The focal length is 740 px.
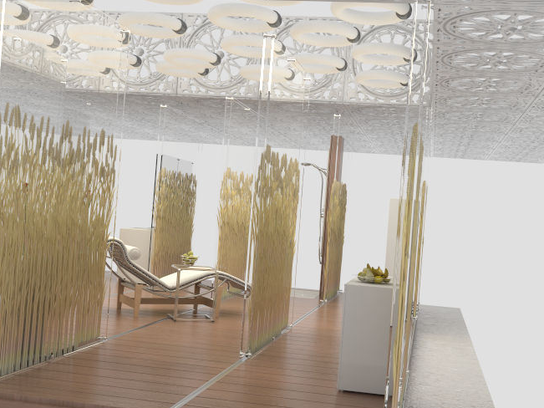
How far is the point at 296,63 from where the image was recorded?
6883mm

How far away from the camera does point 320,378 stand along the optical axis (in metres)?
5.35

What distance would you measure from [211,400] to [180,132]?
7.20 meters

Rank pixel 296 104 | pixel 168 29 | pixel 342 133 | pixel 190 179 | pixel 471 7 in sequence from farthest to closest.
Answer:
pixel 190 179 > pixel 342 133 > pixel 168 29 > pixel 296 104 > pixel 471 7

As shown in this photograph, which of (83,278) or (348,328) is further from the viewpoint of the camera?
(83,278)

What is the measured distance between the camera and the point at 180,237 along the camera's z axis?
38.3 ft

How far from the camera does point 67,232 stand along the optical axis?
17.8 ft

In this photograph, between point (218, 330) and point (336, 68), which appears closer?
point (218, 330)

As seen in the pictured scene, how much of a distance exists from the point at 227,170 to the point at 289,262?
8.23 ft

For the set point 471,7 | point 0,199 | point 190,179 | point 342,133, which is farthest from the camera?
point 190,179

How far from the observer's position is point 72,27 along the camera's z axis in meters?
5.31

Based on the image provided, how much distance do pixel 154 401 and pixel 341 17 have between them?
396 cm

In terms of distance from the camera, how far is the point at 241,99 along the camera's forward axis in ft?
35.8

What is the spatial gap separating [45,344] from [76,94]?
1.80 meters

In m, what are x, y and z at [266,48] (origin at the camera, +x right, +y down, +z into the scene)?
(-0.05, -1.25, 5.99)

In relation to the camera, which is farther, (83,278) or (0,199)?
(83,278)

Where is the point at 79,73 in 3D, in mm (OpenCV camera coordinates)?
(-1394, -949, 5461)

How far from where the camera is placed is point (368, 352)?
4926 millimetres

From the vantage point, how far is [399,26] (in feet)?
33.8

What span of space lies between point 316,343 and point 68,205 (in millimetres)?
2680

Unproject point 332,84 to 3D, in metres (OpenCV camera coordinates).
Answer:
(0.85, -1.69, 10.49)

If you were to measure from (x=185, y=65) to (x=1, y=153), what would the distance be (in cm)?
539

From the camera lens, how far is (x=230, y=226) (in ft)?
32.0
